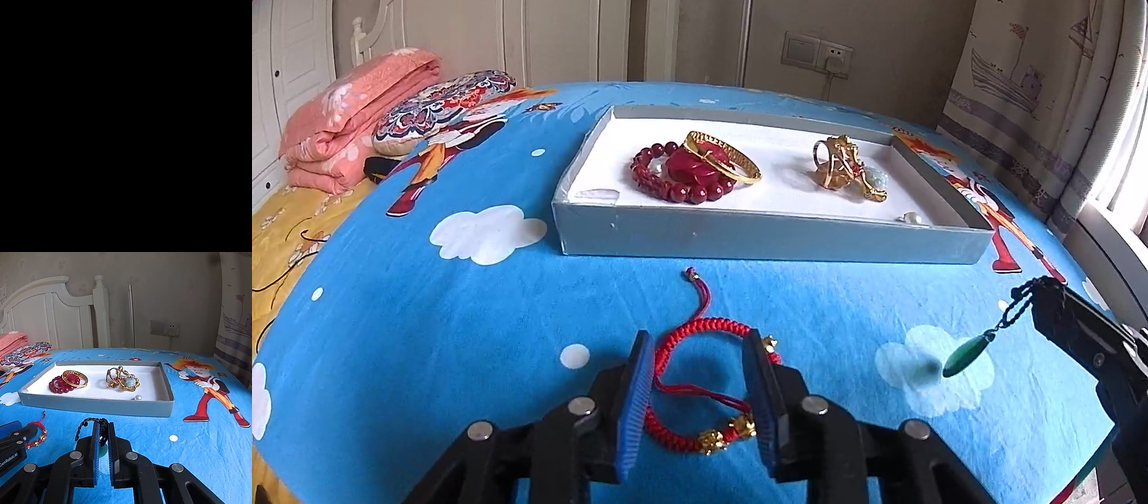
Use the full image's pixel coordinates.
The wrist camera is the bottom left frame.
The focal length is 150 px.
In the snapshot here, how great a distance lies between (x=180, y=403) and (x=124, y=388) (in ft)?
0.369

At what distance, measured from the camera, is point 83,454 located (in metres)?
0.072

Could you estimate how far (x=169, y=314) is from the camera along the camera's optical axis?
0.791 metres

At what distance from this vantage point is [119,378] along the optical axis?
0.949ft

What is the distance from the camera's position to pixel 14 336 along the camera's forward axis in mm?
972

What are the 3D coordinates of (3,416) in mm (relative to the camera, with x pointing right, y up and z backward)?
(-244, -74, -209)

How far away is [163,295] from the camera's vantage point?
0.750m

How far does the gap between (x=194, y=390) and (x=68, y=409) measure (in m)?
0.268

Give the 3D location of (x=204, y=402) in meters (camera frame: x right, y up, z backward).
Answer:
(0.161, -0.046, -0.263)

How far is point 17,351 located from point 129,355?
791 mm

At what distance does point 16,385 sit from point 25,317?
110.7 cm

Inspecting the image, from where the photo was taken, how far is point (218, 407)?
24.8 cm

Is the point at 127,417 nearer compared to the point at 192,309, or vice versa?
the point at 127,417

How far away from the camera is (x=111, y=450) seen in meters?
0.078

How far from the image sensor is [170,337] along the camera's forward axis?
84.5cm

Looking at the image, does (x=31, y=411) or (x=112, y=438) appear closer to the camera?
(x=112, y=438)

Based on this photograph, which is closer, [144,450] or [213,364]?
[144,450]
